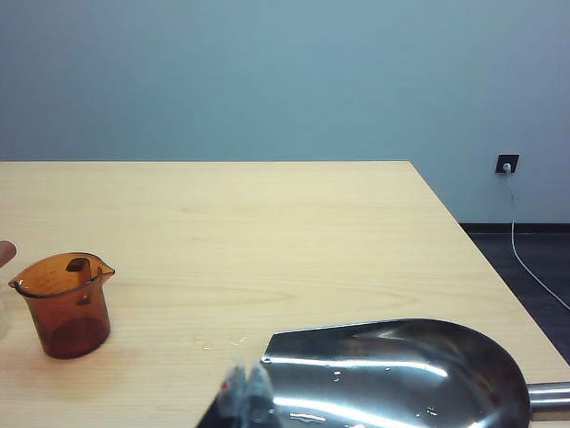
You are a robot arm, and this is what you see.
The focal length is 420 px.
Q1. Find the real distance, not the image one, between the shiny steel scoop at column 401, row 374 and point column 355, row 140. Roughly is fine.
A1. 1.59 meters

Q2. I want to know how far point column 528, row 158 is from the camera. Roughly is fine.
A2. 1.86 meters

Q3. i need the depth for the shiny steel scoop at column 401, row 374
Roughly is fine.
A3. 0.27 meters

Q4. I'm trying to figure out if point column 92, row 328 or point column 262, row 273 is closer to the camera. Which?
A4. Point column 92, row 328

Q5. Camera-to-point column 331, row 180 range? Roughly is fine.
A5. 0.64 meters

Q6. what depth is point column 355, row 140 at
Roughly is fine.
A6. 1.78 meters

